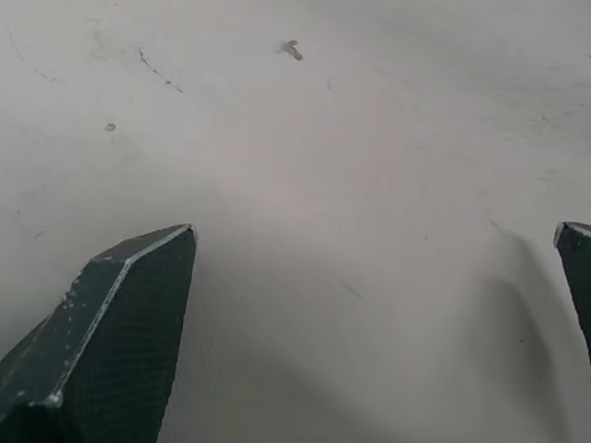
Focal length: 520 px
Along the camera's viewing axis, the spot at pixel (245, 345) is 0.098 m out.
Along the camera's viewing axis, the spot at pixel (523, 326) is 0.101 m out.
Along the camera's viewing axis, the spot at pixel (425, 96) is 0.137 m out.
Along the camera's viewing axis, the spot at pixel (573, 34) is 0.155 m out.
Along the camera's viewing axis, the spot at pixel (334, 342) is 0.099 m out.
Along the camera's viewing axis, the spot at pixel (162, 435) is 0.088 m out.
